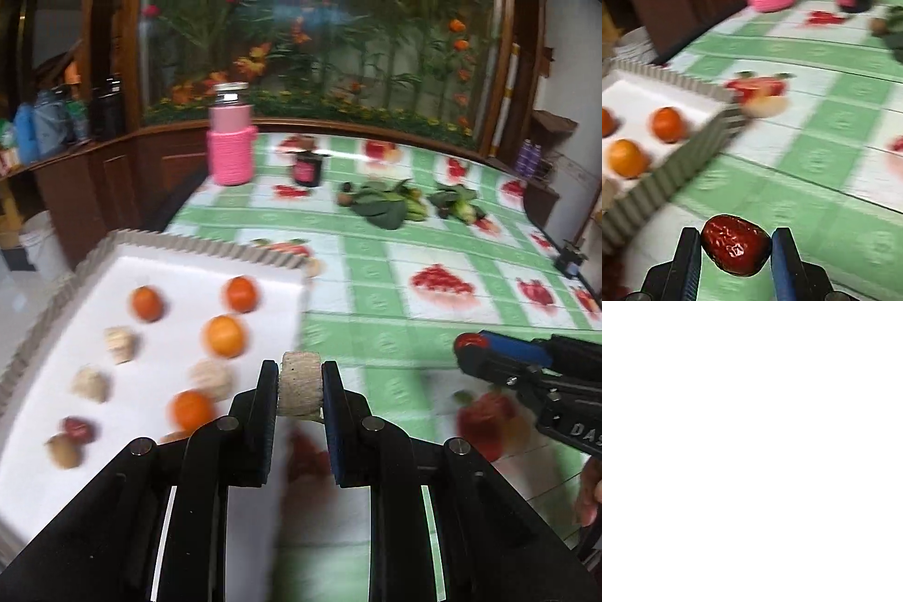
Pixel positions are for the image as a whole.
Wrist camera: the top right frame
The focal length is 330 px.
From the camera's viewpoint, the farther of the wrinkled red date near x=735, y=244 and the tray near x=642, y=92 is the tray.
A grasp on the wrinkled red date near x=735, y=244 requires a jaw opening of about 2.6 cm.
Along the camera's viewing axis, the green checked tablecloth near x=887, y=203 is 19.4 cm out.
